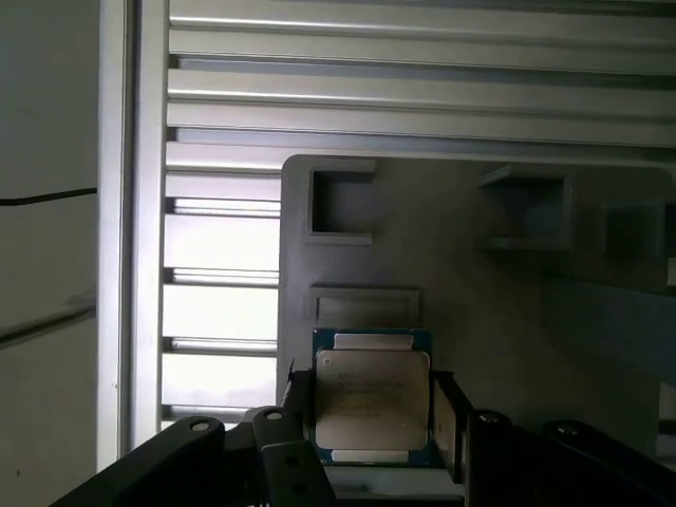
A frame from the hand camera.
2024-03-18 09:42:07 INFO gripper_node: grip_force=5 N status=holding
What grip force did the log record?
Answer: The log recorded a grip force of 5 N.
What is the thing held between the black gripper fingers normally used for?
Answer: It is a computer processor, normally used to carry out a computer's instructions and calculations.
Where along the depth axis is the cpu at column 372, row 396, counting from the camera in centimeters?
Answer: Approx. 15.4 cm.
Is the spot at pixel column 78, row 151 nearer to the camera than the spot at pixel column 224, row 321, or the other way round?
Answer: The spot at pixel column 224, row 321.
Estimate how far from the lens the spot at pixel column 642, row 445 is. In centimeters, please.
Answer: Approx. 23.7 cm.
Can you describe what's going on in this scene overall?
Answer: A black gripper is holding a square computer chip with a silvery metal top and a blue-green edge. Behind it is a grey plate with several raised, box-like holders, resting on a slatted metal surface. A plain pale area with dark cables lies off to the left.
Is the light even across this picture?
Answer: No, there is a bright glare on the left side of the slatted metal surface, while the right side and the bottom are much darker.
